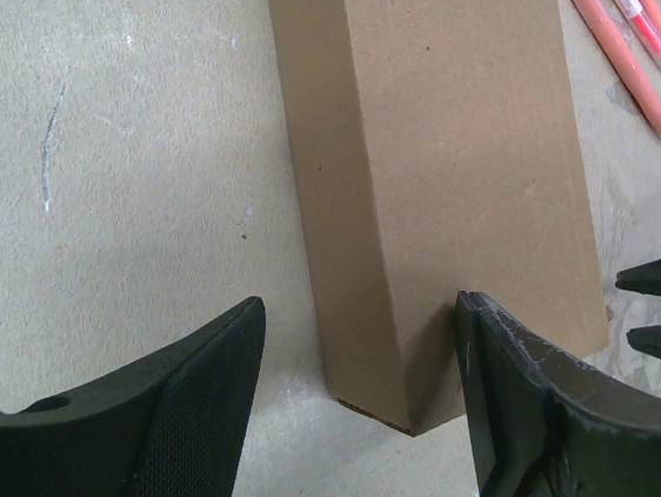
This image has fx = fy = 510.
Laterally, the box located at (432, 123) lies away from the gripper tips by 2.0cm to the right.
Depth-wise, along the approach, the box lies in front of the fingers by 4.0cm.
